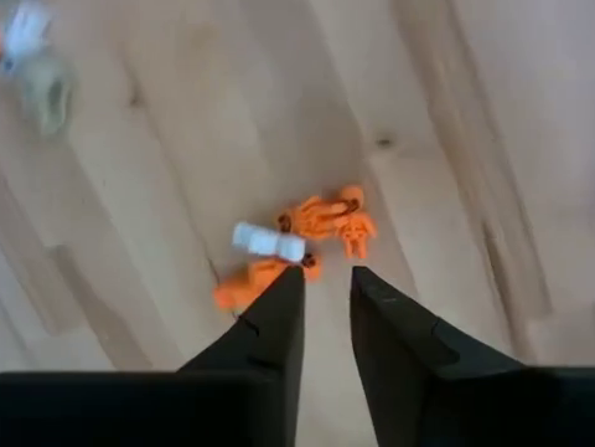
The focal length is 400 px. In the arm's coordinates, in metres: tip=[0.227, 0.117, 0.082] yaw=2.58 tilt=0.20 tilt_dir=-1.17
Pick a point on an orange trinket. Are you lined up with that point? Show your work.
Orange trinket: pixel (330, 221)
Going straight down, the gripper lands at: (348, 221)
Error right in the image: about -0.007 m
Error up in the image: about 0.000 m
Image right, in the arm's axes = (cos(yaw), sin(yaw)) = (cos(2.58), sin(2.58)) = (-0.846, 0.533)
Image up, in the arm's axes = (-sin(yaw), cos(yaw)) = (-0.533, -0.846)
Move = error right * image right + error up * image up = -0.007 * (-0.846, 0.533) + 0.000 * (-0.533, -0.846) = (0.006, -0.004) m
Target = tip + move = (0.227, 0.117) + (0.006, -0.004) = (0.233, 0.113) m
Distance to move = sqrt(0.006^2 + (-0.004)^2) = 0.007 m
Lined up (within 0.02 m)? 0.007 < 0.02, so yes
